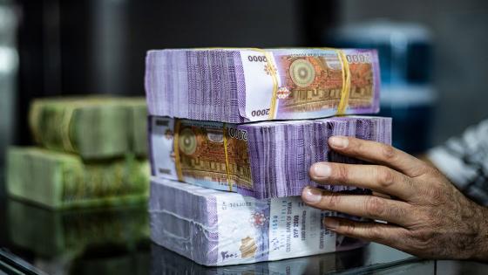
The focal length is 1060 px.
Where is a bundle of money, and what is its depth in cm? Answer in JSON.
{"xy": [254, 151], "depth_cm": 98.7}
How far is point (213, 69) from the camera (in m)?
1.019
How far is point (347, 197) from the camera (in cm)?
101.6
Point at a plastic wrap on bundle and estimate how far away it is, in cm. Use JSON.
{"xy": [238, 225], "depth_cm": 102.2}
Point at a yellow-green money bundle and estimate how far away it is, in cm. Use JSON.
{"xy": [82, 153], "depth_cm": 134.8}
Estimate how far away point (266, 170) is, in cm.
98.7
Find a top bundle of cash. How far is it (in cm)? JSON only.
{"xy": [260, 83], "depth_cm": 99.9}
